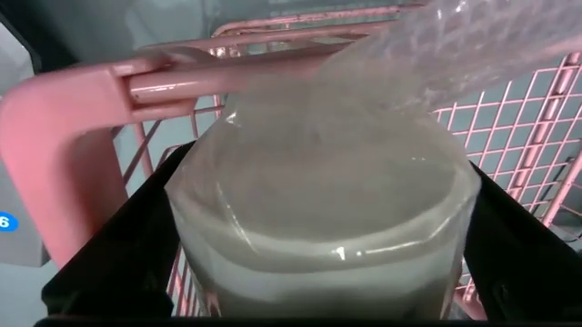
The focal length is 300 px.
1. What's the range from the camera to the spot at pixel (x=82, y=14)?
1) 631 millimeters
2) 1172 millimeters
1
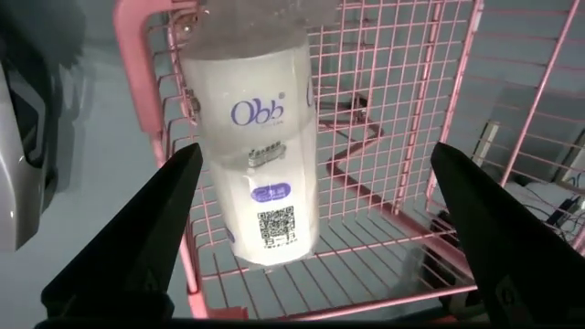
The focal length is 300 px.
2. What's the range from the camera to the spot at pixel (x=152, y=112)?
1) 130 millimeters
2) 183 millimeters
2
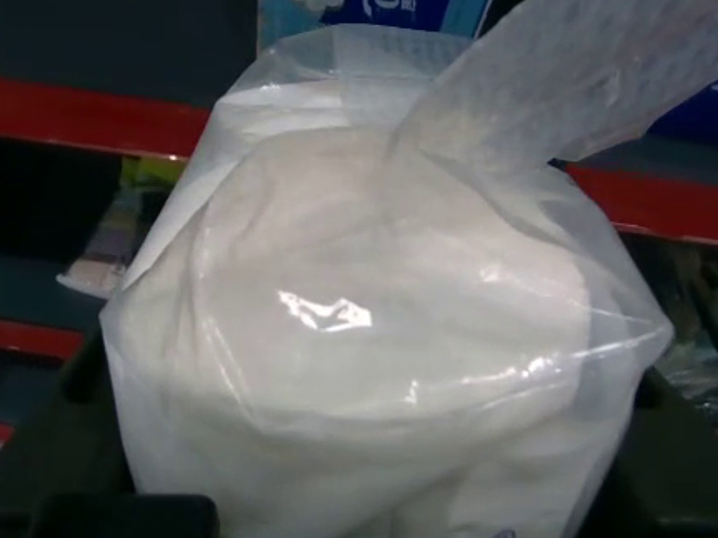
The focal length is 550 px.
3. What's the range from the camera to the spot at pixel (x=24, y=22)?
1) 354 millimeters
2) 645 millimeters
1
